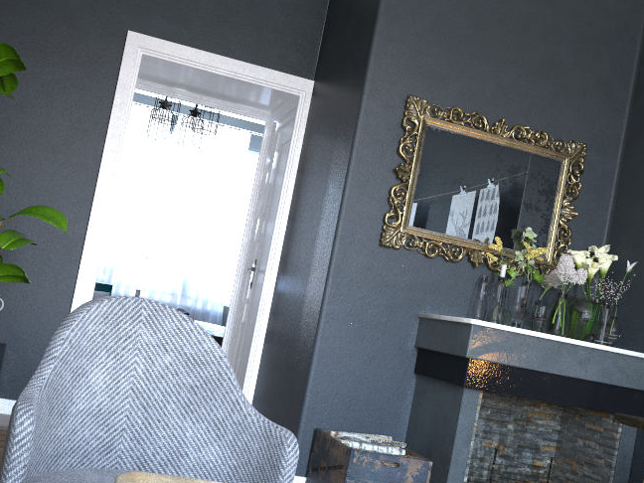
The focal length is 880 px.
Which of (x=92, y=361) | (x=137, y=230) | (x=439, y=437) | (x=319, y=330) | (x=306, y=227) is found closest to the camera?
(x=92, y=361)

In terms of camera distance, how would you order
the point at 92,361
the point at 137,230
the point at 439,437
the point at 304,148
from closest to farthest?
1. the point at 92,361
2. the point at 439,437
3. the point at 304,148
4. the point at 137,230

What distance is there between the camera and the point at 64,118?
5.09m

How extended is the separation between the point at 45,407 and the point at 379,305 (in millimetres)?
2646

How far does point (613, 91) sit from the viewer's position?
15.7 feet

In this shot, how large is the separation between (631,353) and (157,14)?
326 centimetres

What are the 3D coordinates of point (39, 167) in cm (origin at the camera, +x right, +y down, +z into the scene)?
(-160, -42, 504)

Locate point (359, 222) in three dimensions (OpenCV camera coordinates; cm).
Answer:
(18, -9, 435)

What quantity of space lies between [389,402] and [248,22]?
2489mm

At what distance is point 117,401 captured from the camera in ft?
6.81

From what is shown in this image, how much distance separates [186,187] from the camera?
977cm

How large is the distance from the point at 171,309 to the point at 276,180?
3.96 metres

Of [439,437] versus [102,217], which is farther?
[102,217]

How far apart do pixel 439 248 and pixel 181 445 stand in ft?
8.37

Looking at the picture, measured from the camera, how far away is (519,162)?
4588 mm

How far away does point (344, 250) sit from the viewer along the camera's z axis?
4330mm

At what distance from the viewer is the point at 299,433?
423 cm

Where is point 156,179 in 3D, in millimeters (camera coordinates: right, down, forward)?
(-1813, -678, 9739)

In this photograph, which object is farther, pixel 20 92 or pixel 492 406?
pixel 20 92

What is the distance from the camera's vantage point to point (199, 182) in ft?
32.4

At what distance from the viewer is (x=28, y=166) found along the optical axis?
5.02 m

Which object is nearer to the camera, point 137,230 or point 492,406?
point 492,406

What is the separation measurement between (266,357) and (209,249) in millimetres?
4793
